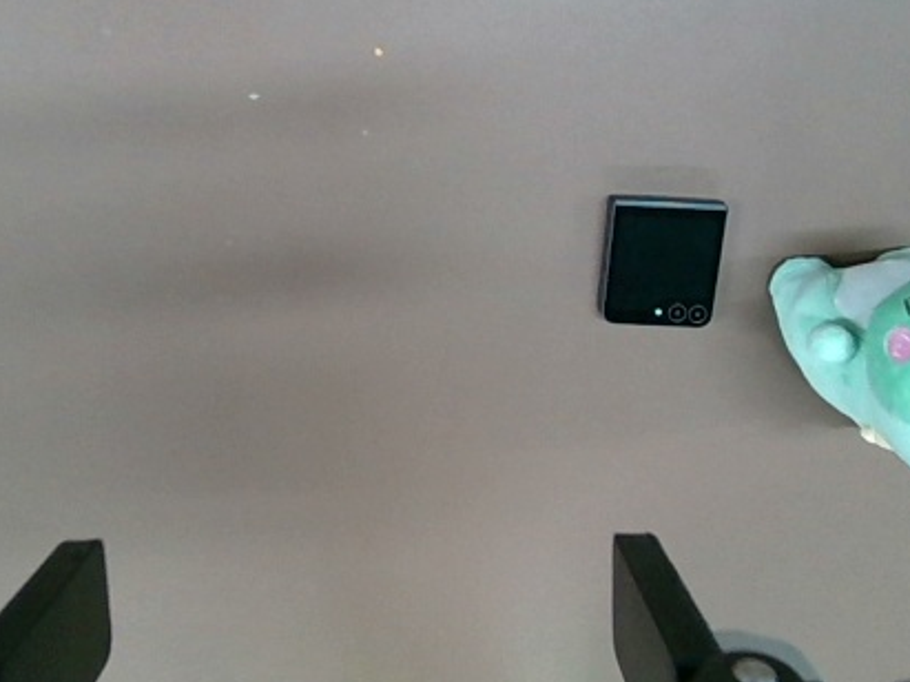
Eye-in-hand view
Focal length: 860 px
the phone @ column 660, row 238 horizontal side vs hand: Right.
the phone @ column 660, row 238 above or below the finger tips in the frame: Above.
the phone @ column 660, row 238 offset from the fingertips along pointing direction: 388 millimetres.
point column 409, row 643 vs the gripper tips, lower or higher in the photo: Lower.
